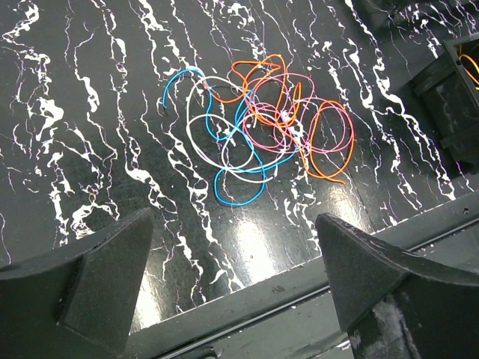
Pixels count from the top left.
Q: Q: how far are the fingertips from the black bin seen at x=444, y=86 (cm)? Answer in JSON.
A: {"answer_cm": 41.5}
